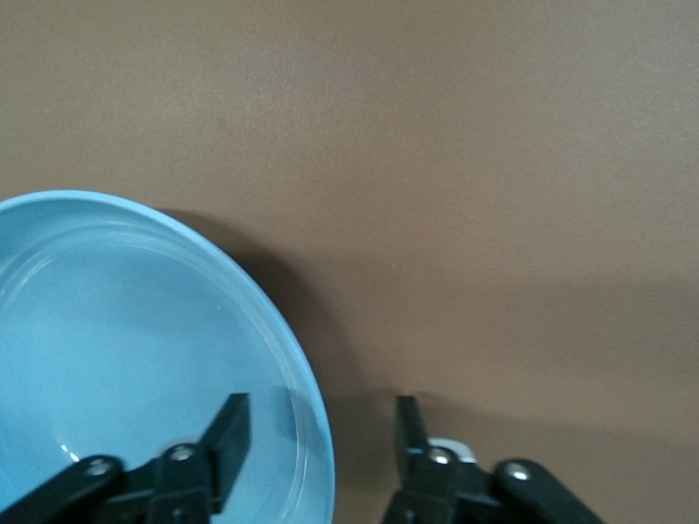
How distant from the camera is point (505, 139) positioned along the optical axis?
140 millimetres

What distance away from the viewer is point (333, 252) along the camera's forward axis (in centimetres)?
15.9

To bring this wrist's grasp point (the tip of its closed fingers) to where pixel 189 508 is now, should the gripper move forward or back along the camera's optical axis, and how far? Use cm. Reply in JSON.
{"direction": "back", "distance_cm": 7.7}

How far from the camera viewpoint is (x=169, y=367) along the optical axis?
179mm

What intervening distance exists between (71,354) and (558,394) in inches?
8.08

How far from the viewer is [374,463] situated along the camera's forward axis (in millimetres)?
168

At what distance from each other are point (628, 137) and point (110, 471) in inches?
6.92

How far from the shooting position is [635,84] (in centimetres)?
12.9

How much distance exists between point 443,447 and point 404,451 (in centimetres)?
1.5

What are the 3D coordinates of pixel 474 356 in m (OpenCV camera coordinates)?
(0.044, 0.034, 0.153)

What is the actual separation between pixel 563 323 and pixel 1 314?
0.792 feet

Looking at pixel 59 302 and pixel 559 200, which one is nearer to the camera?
pixel 559 200

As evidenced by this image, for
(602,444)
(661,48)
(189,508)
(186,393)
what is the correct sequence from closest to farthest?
(189,508)
(661,48)
(602,444)
(186,393)

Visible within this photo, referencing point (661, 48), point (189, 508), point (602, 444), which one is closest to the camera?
point (189, 508)

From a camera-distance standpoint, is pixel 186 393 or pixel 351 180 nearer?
pixel 351 180

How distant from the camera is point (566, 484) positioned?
0.500 ft

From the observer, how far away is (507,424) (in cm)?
15.4

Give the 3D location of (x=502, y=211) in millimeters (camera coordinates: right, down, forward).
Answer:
(51, -18, 143)

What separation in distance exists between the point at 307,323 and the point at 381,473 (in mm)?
67

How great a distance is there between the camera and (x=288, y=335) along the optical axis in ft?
0.457

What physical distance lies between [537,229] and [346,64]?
0.286ft

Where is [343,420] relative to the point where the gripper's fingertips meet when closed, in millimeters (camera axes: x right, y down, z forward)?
(7, 3, 4)

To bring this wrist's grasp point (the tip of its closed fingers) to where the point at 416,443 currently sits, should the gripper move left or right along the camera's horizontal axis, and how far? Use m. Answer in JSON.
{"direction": "right", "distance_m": 0.029}

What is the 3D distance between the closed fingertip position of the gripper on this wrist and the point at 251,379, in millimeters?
33

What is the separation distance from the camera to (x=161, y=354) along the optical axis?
17.9 cm

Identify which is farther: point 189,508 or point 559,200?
point 559,200

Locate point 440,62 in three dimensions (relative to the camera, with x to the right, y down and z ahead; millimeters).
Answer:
(30, -67, 140)
